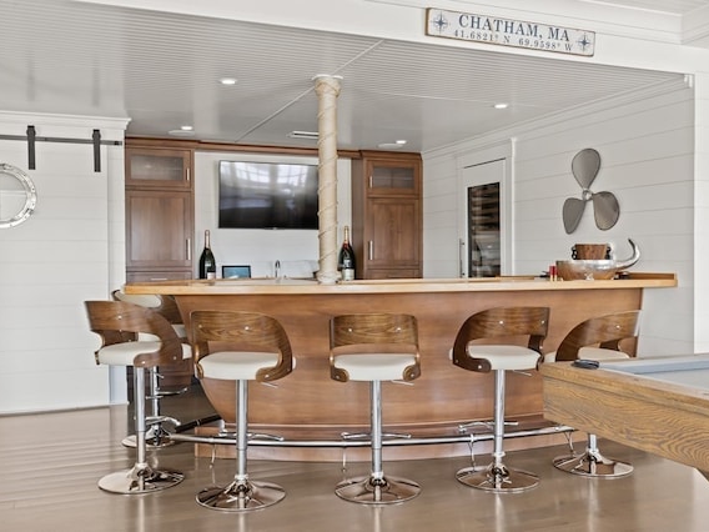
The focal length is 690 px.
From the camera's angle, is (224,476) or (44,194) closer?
(224,476)

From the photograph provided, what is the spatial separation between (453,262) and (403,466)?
3.45 m

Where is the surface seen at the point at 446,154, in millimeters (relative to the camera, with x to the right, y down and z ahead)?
(967, -1177, 7285)

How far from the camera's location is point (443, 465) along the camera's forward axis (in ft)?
13.2

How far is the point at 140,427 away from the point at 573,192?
368 centimetres

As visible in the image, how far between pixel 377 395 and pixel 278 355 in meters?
0.54

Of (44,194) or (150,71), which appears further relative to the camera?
(44,194)

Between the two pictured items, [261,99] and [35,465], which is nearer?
[35,465]

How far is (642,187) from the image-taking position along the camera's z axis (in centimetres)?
486

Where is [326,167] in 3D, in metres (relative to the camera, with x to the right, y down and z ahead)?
(-0.17, -0.60, 4.24)

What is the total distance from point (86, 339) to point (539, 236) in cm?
394

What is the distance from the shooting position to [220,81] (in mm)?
4594

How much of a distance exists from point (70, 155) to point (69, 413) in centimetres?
214

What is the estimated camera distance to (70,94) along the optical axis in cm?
500

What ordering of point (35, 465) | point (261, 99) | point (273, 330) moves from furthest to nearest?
point (261, 99)
point (35, 465)
point (273, 330)

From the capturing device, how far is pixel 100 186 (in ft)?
19.4

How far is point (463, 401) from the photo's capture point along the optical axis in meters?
4.31

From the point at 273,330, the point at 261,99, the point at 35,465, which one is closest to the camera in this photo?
the point at 273,330

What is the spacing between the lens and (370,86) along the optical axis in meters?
4.75

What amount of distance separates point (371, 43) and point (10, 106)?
3228 mm

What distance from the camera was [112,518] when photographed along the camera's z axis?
3238mm

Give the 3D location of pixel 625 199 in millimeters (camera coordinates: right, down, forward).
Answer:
(1960, -482, 4992)

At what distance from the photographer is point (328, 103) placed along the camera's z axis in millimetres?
4375
